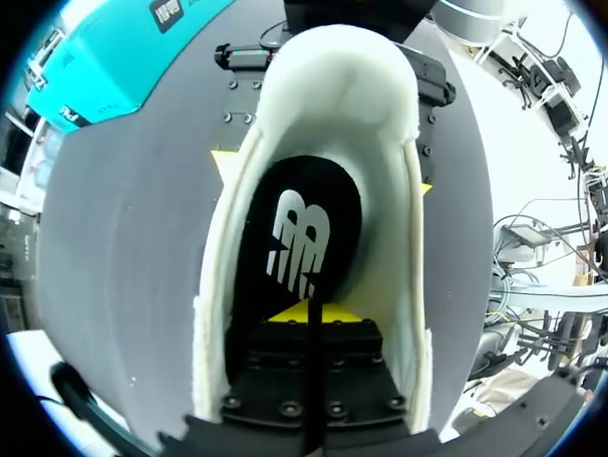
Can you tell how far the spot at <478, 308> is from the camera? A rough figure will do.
I'd say 14 centimetres.
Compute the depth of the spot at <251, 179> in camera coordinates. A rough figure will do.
It's roughly 7 centimetres from the lens.
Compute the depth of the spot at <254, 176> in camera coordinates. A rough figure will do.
I'd say 7 centimetres.
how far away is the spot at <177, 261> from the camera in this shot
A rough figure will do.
The spot at <177, 261> sits about 14 centimetres away.
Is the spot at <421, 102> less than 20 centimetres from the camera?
yep
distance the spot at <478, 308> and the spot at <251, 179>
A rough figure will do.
Straight line: 22 centimetres.
